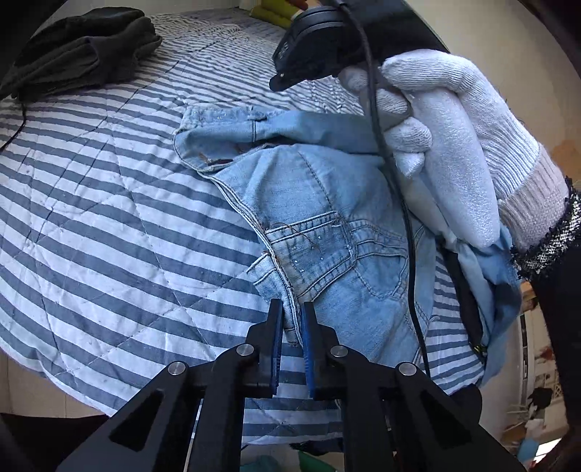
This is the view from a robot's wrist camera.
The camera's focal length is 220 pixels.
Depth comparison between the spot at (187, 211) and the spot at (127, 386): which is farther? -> the spot at (187, 211)
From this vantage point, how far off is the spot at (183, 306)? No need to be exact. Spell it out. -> fourteen centimetres
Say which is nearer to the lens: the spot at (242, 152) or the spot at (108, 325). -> the spot at (108, 325)
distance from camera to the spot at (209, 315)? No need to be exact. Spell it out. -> fifteen centimetres
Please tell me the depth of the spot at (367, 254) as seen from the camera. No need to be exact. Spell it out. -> twenty-one centimetres
